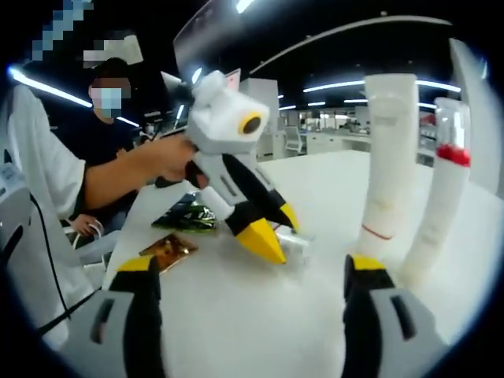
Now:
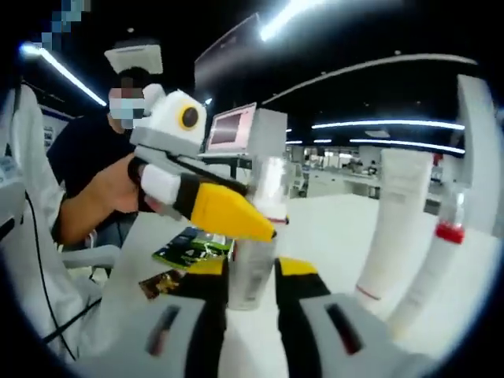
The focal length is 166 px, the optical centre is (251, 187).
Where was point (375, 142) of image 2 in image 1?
hidden
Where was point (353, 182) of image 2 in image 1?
[352, 140]
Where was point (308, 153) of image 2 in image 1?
[303, 117]
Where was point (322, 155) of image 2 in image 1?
[318, 118]
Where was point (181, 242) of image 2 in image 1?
[179, 209]
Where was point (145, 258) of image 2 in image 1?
[145, 229]
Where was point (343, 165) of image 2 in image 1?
[340, 126]
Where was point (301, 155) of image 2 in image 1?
[296, 119]
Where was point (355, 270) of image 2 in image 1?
[360, 216]
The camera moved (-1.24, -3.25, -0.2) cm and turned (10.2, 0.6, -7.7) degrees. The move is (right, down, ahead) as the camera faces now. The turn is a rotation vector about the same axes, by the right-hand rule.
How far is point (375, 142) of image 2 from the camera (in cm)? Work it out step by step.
In image 1: hidden, so can't triangulate
Depth by eye ≈ 415.2 cm
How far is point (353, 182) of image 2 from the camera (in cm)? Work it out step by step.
In image 1: (352, 140)
Lens distortion: too large to triangulate
Depth by eye ≈ 253.7 cm
